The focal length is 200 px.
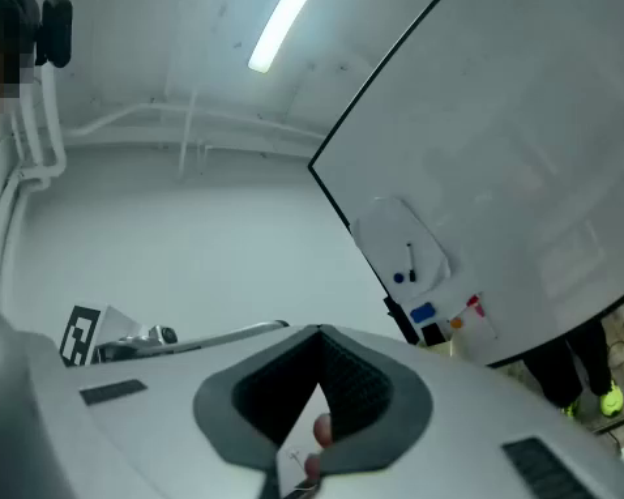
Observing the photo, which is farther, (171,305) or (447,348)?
(171,305)

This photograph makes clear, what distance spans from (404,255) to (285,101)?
2.501 m

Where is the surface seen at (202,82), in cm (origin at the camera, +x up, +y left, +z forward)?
(163.9, 111.4, 142.8)

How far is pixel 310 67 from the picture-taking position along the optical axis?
1758 mm

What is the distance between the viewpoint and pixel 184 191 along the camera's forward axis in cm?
171.4

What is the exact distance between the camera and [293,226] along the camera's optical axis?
2224 millimetres

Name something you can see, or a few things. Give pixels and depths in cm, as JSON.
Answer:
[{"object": "blue block", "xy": [422, 315], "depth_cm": 51.1}]

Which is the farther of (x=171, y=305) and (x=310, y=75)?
(x=310, y=75)

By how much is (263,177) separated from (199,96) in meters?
1.205

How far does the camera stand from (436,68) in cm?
33.4

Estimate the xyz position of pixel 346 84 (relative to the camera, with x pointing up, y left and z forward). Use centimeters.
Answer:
(226.4, -47.2, 214.9)

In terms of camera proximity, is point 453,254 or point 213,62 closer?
point 453,254

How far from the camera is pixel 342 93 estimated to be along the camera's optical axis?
7.471 ft

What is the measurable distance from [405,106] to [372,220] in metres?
0.345

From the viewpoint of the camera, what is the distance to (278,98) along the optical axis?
1.998m

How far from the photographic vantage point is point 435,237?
460 mm

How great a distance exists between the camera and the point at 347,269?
2317mm

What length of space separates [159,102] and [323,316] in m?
2.631
